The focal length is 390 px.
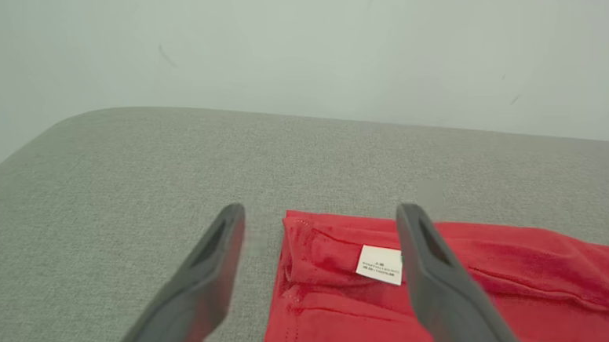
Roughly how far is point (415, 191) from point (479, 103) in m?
0.381

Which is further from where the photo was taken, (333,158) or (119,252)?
(333,158)

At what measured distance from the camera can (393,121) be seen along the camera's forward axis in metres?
0.648

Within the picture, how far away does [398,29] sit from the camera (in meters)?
0.573

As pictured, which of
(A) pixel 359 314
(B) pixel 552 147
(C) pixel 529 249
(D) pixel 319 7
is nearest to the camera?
(A) pixel 359 314

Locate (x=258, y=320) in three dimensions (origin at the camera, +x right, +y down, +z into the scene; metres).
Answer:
(-0.027, 0.087, 0.224)

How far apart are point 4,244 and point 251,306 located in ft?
0.617

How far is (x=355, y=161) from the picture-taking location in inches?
14.43

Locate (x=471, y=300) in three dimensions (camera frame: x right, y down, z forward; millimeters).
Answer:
(32, 25, 72)

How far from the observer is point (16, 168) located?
1.204ft

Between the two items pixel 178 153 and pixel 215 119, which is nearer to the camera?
pixel 178 153

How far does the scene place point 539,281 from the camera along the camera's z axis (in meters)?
0.231

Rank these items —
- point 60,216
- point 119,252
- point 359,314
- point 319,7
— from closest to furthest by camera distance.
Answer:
1. point 359,314
2. point 119,252
3. point 60,216
4. point 319,7

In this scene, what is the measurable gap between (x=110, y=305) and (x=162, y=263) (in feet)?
0.126

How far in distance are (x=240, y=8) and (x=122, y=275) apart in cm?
44.2

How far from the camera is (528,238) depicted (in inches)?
9.88

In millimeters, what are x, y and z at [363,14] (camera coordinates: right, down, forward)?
(86, -230, 564)

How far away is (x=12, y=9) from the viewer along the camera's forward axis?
580 mm

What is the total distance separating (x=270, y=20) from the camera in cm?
57.3

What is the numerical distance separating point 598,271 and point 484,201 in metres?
0.102

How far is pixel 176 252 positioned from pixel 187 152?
0.136m

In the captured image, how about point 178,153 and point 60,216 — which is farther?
point 178,153

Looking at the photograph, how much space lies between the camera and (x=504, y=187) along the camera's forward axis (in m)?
0.343
